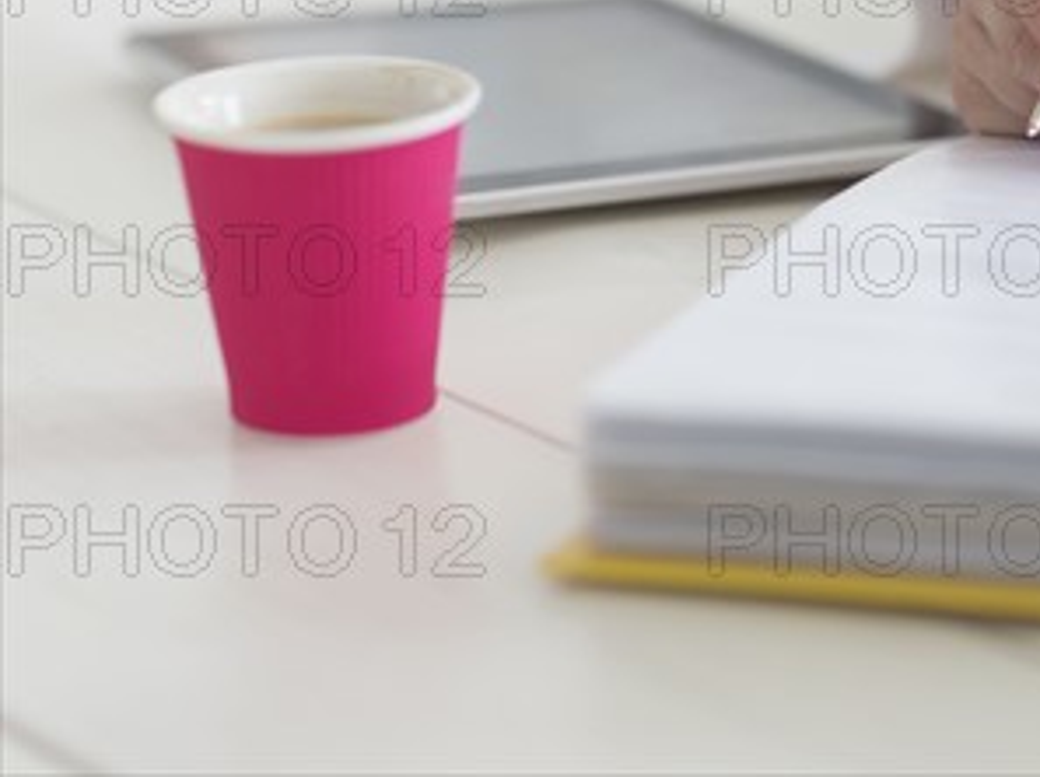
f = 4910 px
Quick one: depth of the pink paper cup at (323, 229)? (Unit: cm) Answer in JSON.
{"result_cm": 114}
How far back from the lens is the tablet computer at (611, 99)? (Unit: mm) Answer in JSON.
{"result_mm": 1393}
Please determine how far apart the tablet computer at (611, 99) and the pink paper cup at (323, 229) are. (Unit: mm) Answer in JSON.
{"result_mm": 259}
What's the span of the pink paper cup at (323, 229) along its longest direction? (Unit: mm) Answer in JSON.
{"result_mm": 88}
